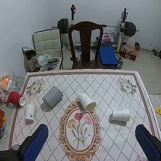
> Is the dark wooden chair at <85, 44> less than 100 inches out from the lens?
yes
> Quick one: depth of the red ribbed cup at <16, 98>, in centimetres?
56.2
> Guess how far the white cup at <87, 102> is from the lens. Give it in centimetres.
52.0
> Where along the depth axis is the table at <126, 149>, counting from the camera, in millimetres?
390
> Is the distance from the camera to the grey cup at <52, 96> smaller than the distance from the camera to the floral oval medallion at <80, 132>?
no
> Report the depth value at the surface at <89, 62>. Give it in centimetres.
139.1
